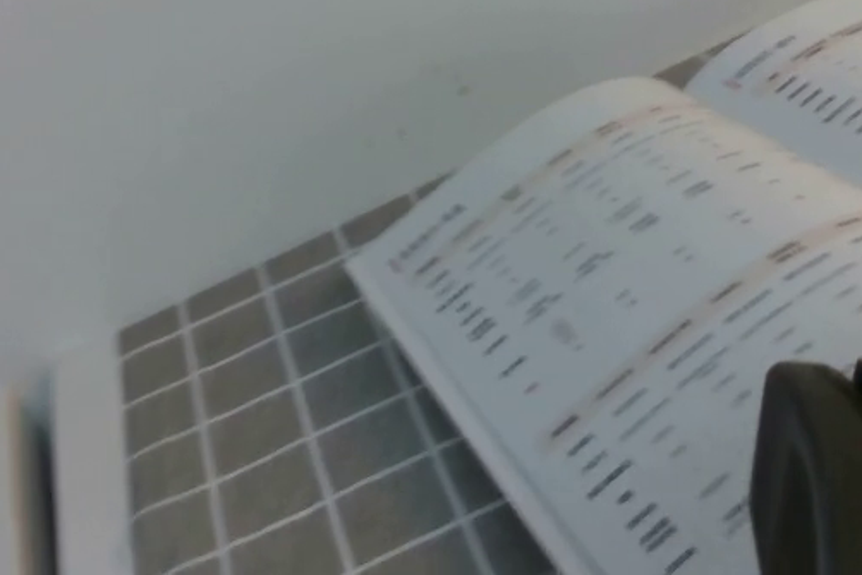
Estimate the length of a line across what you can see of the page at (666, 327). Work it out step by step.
Physical span ≈ 19.6 cm
Opposite edges: (486, 461), (854, 189)
Apparent span = √((854 - 486)² + (461 - 189)²) = 458 px
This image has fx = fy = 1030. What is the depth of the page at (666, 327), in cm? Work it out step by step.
Depth = focal length · physical span / apparent span = 1030 · 19.6 / 458 = 44.1 cm
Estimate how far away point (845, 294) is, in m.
0.388
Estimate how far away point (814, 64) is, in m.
0.551
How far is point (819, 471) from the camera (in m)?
0.087
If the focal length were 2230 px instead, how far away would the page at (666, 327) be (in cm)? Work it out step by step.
Depth = focal length · physical span / apparent span = 2230 · 19.6 / 458 = 95.4 cm
